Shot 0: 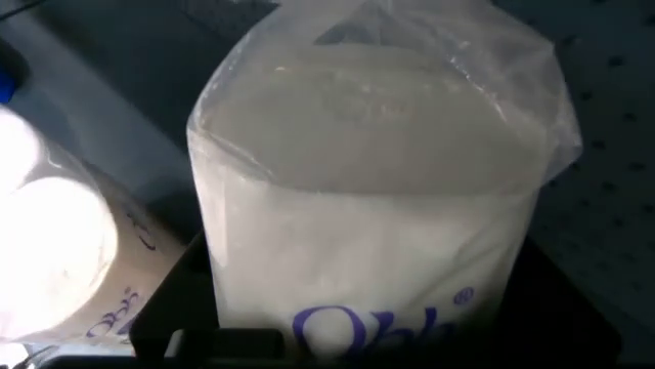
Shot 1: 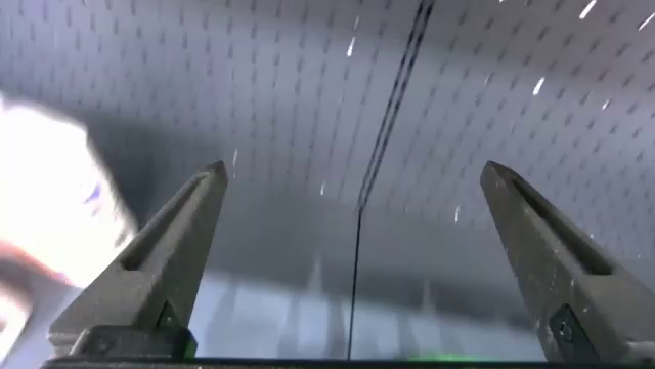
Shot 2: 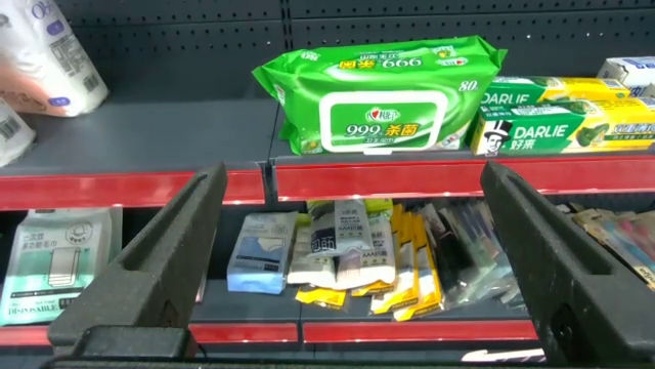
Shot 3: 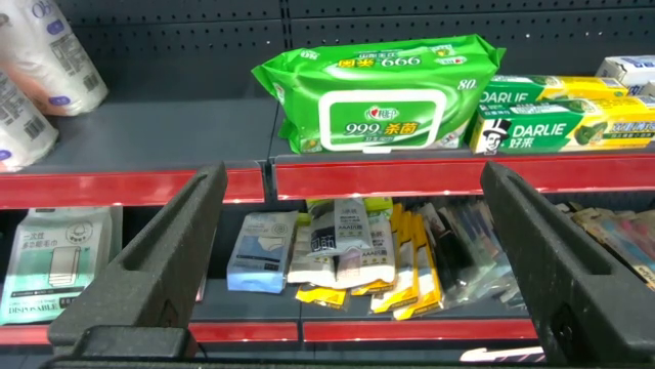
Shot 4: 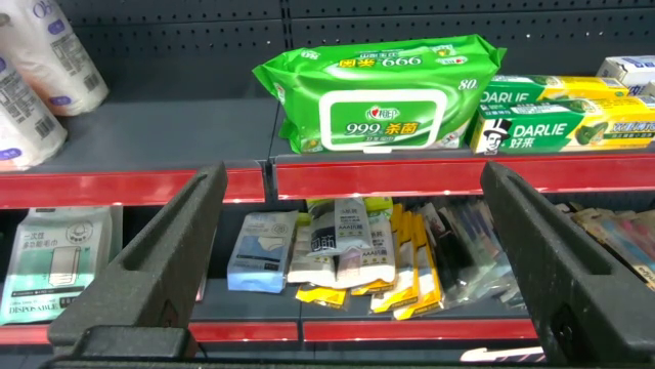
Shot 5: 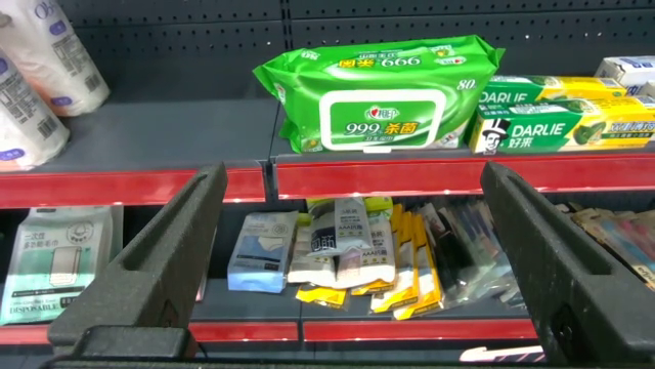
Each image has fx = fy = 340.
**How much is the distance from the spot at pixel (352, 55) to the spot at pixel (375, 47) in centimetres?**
3.2

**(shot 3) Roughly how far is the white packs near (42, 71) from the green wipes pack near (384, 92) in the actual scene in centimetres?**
42.0

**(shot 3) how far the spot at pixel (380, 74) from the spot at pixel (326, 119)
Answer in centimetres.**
6.6

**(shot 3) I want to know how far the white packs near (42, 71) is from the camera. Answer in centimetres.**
41.0

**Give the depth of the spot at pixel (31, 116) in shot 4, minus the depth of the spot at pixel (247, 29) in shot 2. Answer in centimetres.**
-18.1

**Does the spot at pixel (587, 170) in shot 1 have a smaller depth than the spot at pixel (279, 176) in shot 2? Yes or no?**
no

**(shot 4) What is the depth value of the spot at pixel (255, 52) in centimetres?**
58.1

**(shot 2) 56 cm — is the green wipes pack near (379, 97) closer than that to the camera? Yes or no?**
yes

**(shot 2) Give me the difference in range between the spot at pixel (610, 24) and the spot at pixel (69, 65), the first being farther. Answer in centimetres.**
15.0

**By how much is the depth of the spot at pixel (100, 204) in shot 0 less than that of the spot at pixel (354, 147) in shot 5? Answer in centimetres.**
18.7

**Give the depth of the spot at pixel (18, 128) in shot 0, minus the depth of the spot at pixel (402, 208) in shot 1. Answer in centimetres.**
-28.3

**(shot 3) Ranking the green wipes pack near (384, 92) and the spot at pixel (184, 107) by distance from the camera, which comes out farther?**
spot at pixel (184, 107)

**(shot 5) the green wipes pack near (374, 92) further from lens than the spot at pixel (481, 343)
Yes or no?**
no

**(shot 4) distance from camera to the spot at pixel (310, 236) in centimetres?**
72.6

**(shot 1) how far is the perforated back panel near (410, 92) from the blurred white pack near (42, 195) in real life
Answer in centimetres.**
35.9

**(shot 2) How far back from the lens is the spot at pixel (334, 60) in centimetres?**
32.0

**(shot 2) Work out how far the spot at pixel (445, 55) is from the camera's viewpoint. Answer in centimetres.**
32.6

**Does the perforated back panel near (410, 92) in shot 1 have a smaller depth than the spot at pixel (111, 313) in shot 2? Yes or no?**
no

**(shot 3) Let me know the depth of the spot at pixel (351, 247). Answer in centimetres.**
68.1

